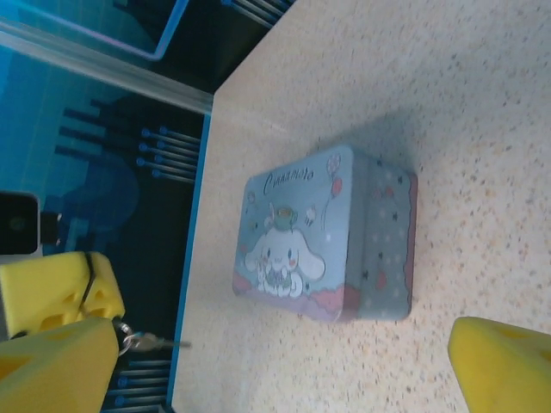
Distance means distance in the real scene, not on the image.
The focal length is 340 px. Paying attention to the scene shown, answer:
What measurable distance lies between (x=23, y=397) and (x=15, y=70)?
2.780ft

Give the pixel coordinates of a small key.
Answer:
(156,343)

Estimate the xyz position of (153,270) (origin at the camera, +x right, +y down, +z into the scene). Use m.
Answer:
(-0.283, 0.140, 0.773)

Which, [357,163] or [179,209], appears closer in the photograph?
[357,163]

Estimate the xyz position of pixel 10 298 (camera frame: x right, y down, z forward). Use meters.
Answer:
(-0.114, 0.038, 0.143)

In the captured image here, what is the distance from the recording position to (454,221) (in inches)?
9.59

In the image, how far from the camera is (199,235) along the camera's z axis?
0.723 metres

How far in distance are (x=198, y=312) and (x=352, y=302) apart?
484mm

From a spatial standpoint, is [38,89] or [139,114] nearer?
[38,89]

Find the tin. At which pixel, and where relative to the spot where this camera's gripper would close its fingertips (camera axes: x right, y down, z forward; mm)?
[318, 237], offset (30, -14, 159)

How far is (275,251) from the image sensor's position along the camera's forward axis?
0.301 metres

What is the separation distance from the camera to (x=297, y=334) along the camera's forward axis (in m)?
0.374

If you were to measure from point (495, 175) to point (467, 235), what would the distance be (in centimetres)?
4.4

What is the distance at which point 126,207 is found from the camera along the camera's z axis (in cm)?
76.1

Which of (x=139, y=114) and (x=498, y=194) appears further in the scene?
(x=139, y=114)

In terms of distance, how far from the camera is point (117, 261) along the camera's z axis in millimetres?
735

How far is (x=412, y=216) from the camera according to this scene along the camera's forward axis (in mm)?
268

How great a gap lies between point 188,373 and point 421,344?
519mm

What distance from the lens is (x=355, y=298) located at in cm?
22.5
